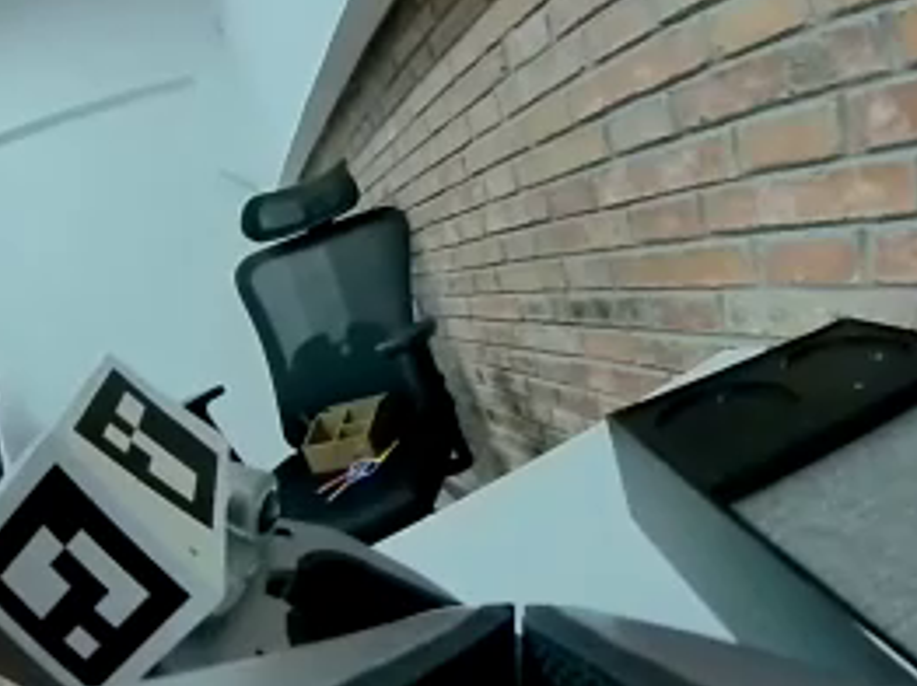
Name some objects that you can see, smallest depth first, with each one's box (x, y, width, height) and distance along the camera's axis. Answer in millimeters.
1. small cardboard box: [301, 396, 81, 80], 1207 mm
2. black office chair: [234, 168, 238, 374], 1327 mm

